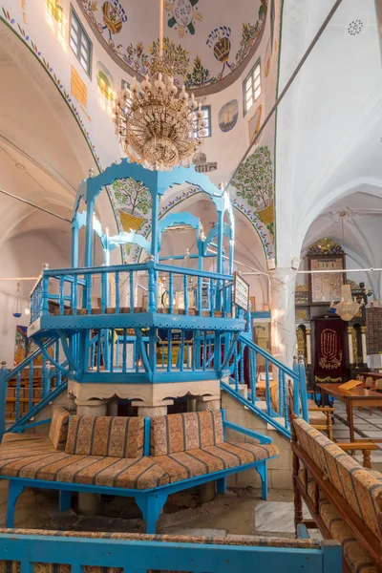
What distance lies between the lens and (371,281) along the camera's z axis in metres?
16.2

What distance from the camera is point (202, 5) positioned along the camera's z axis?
1093 centimetres

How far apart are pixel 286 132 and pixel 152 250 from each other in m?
6.87

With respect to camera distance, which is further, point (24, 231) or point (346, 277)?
point (346, 277)

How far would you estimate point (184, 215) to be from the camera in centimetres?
683

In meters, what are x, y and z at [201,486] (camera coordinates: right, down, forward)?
(0.12, 2.20, 4.31)

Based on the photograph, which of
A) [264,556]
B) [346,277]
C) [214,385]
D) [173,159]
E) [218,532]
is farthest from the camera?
[346,277]

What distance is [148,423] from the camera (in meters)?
3.96

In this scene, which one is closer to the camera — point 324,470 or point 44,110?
point 324,470

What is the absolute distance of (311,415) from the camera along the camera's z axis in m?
6.41

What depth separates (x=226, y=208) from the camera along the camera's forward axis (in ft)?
18.1

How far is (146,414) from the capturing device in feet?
13.2

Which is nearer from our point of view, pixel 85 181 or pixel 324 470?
pixel 324 470

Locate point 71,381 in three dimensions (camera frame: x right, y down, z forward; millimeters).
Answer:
(-1472, 1167, 4816)

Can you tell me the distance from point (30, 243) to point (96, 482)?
492 inches

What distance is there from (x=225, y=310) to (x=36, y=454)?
8.16 ft

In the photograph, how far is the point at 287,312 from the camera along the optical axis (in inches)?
403

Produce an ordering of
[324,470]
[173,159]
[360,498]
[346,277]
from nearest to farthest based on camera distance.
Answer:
[360,498]
[324,470]
[173,159]
[346,277]

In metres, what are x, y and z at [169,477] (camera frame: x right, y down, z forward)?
(-0.18, 1.63, 3.36)

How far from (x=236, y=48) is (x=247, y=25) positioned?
0.80 meters

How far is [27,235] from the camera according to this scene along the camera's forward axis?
46.1ft

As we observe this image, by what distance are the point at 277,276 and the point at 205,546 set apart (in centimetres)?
950

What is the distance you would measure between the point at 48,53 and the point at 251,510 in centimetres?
835
